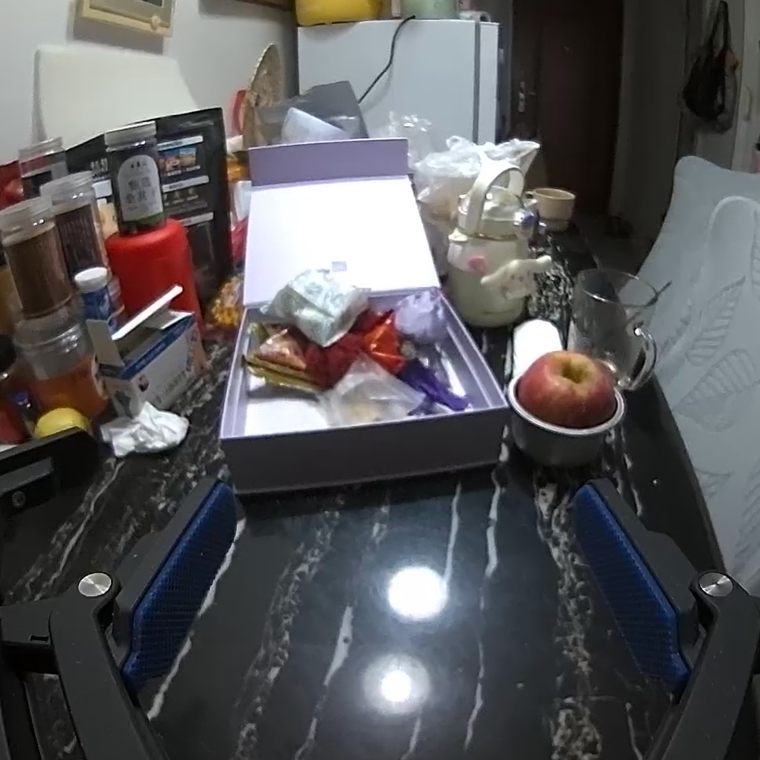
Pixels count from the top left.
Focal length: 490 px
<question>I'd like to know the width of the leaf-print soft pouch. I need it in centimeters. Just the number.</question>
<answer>8.0</answer>
